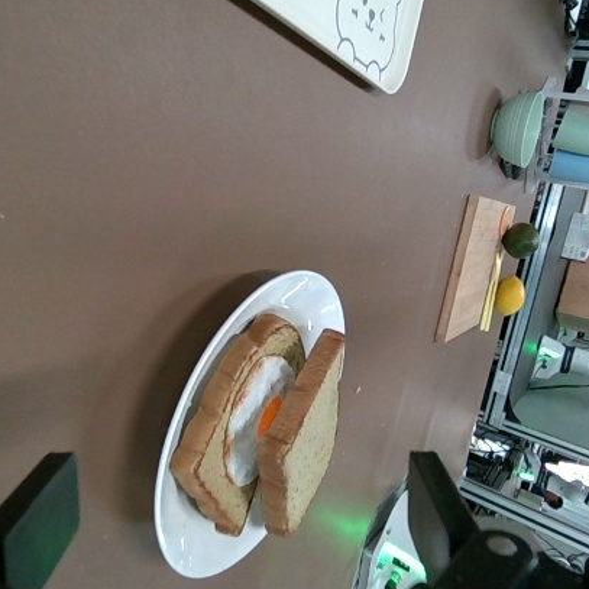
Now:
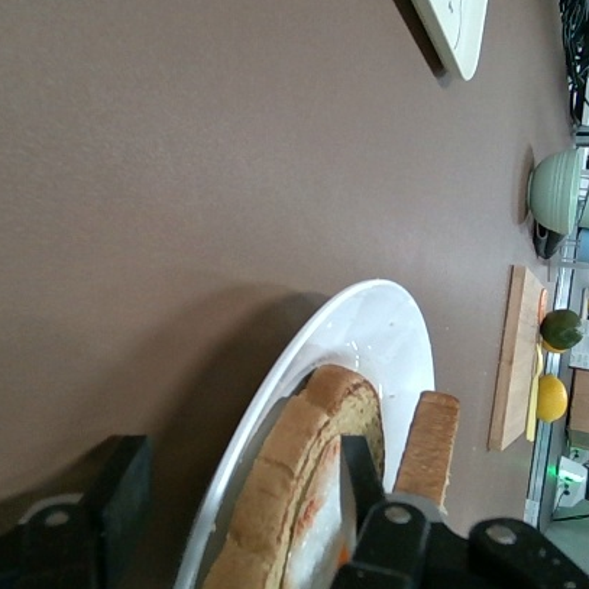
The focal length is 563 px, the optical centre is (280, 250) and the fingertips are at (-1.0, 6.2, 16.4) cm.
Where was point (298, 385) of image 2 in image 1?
[245, 327]
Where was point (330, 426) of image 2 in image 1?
[259, 352]
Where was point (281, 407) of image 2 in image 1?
[232, 341]
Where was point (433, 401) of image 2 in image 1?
[328, 335]
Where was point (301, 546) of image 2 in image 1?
[236, 413]
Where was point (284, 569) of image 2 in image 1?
[227, 423]
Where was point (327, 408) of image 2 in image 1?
[258, 342]
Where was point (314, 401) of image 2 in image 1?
[251, 338]
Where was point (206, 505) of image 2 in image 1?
[184, 394]
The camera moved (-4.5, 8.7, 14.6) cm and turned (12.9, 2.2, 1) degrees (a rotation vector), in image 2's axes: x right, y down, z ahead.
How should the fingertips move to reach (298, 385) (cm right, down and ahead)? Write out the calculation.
Same point in image 1: (245, 327)
Lens distortion: small
Without the rotation = (245, 327) rotated by (-12.9, -2.2, -1) degrees = (223, 464)
Shift in y = 464 - 385 = 79 px
Pixels from centre = 464 - 250 = 214 px
Depth = (focal length * move down - pixels from centre * move ahead) / shift = (563 * 8.7 - 214 * 14.6) / 79 = (4898.1 - 3124.4) / 79 = 1773.7 / 79 = 22.5 cm
Right of the camera = (x - centre x) * depth / focal length = (298 - 280) * 22.5 / 563 = 0.7 cm
Down from the camera = (y - centre y) * depth / focal length = (385 - 250) * 22.5 / 563 = 5.4 cm
From the fingertips = (right, down, depth) - fingertips = (0.7, 5.4, 22.5) - (-1.0, 6.2, 16.4) = (1.7, -0.8, 6.1) cm
Between the fingers? no
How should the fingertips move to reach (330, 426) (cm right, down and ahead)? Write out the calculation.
Same point in image 1: (259, 352)
Lens distortion: small
Without the rotation = (259, 352) rotated by (-12.9, -2.2, -1) degrees = (238, 492)
Shift in x = 238 - 330 = -92 px
Pixels from centre = 238 - 280 = -42 px
Depth = (focal length * move right - pixels from centre * move ahead) / shift = (563 * (-4.5) - (-42) * 14.6) / (-92) = (-2533.5 - (-613.2)) / (-92) = -1920.3 / (-92) = 20.9 cm
Right of the camera = (x - centre x) * depth / focal length = (330 - 280) * 20.9 / 563 = 1.9 cm
Down from the camera = (y - centre y) * depth / focal length = (426 - 250) * 20.9 / 563 = 6.5 cm
From the fingertips = (right, down, depth) - fingertips = (1.9, 6.5, 20.9) - (-1.0, 6.2, 16.4) = (2.9, 0.3, 4.5) cm
Between the fingers? no
